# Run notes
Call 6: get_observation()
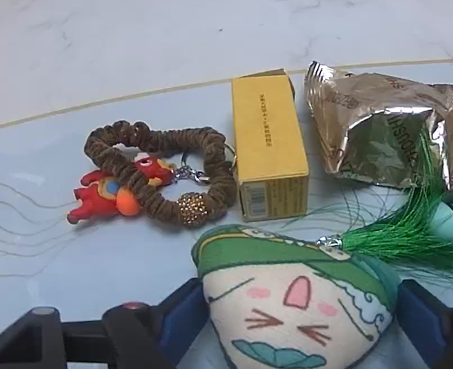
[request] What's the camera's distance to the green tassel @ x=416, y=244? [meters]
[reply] Approximately 0.170 meters.
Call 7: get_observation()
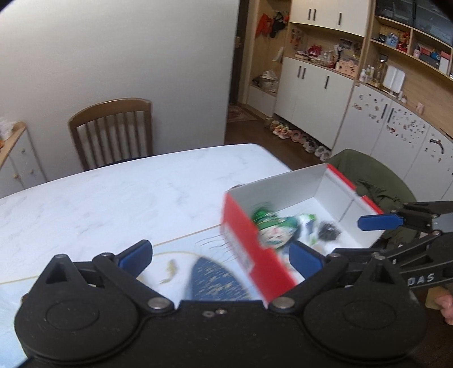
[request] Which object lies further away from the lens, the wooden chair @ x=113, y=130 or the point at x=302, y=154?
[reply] The point at x=302, y=154 is more distant.
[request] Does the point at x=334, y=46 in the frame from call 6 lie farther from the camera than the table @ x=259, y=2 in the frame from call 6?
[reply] Nope.
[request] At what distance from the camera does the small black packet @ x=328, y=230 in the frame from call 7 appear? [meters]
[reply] Looks like 0.403 meters.
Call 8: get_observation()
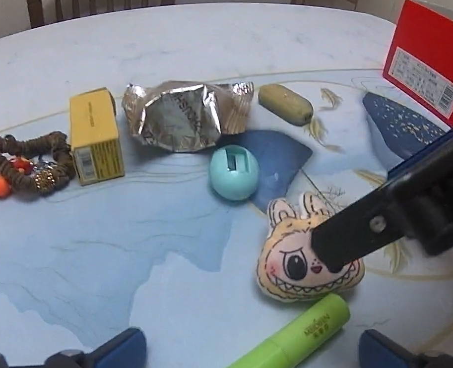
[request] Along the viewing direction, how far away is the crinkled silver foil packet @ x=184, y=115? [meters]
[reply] About 0.243 meters.
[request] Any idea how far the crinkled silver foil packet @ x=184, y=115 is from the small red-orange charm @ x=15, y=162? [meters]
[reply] Just about 0.122 meters.
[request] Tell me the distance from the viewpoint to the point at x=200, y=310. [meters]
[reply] Somewhere near 0.169 meters.
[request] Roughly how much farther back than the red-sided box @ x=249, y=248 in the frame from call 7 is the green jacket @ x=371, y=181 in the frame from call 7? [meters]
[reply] By about 0.365 meters.
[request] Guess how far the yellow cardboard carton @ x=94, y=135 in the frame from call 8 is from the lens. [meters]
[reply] The yellow cardboard carton @ x=94, y=135 in the frame from call 8 sits about 0.218 meters away.
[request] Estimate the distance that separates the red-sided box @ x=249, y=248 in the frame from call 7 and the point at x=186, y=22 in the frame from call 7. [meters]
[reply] Best guess: 1.179 meters.
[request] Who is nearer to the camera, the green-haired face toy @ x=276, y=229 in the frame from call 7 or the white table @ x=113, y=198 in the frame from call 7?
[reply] The closer one is the green-haired face toy.
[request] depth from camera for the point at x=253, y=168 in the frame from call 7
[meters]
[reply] 0.593 meters.
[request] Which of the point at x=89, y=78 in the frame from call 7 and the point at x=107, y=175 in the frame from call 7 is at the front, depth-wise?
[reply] The point at x=107, y=175 in the frame from call 7 is closer to the camera.
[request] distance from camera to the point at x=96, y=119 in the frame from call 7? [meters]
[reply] Looks like 0.885 meters.
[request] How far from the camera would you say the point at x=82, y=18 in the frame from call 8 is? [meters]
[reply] Roughly 0.512 meters from the viewpoint.
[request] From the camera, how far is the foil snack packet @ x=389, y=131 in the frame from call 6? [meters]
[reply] 0.176 meters or so.
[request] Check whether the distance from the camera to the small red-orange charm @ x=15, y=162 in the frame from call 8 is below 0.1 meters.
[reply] Nope.
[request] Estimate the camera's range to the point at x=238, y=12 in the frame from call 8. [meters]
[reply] Roughly 0.560 meters.
